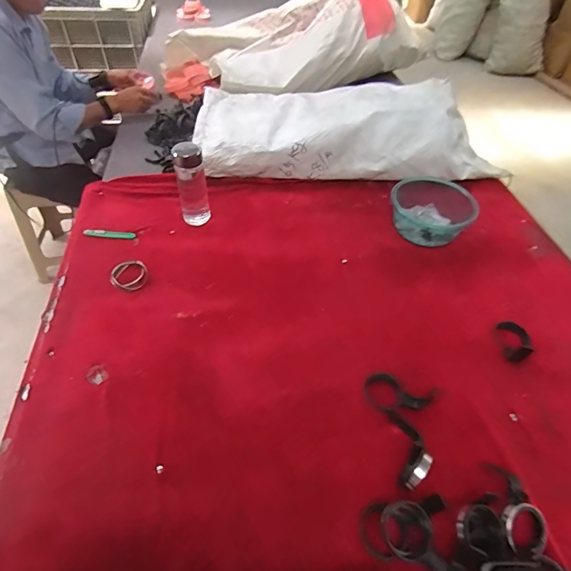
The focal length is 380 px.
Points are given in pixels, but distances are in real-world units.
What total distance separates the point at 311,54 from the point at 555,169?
5.901ft

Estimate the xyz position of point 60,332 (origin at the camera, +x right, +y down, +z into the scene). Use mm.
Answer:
(-424, 88, 725)

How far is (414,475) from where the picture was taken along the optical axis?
1.846 feet

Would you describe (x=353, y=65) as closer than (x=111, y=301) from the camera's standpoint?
No

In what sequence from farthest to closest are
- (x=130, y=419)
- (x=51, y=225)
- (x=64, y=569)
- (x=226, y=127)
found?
(x=51, y=225), (x=226, y=127), (x=130, y=419), (x=64, y=569)

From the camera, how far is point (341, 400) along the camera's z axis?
673 millimetres

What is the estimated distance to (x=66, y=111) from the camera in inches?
44.43

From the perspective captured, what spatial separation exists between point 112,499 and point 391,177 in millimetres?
973

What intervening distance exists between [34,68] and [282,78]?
763mm

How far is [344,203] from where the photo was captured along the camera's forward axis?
100.3 centimetres

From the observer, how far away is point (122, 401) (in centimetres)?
65.7

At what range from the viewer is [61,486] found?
56.9 centimetres

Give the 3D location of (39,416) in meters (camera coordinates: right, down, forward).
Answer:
(-0.403, 0.214, 0.630)

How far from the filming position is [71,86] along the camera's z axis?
52.12 inches

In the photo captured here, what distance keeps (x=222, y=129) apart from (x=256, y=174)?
0.148m

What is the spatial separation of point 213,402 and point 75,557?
0.272 metres

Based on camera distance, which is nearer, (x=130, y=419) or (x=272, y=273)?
(x=130, y=419)

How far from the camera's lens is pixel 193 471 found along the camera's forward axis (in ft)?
1.967

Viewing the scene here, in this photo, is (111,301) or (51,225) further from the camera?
(51,225)

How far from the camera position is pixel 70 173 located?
4.274 feet

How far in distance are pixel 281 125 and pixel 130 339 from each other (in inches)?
26.34

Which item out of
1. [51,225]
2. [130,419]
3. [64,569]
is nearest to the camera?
[64,569]

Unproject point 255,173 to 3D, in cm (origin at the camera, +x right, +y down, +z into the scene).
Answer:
(-8.0, -29.8, 102.5)
